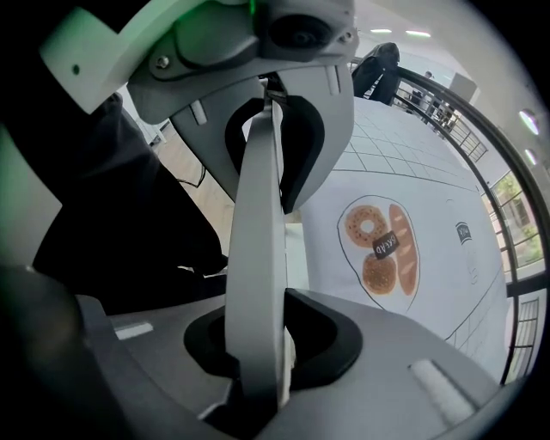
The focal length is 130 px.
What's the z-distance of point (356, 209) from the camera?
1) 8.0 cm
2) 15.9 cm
2
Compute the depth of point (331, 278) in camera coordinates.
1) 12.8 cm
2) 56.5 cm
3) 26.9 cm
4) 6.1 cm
1
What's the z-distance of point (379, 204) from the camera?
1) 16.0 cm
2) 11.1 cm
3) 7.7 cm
1
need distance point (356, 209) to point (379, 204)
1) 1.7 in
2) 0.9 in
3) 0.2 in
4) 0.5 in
1
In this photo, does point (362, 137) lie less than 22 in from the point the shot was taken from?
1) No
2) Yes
2
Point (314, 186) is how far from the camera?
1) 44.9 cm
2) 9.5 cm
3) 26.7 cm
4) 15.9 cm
2
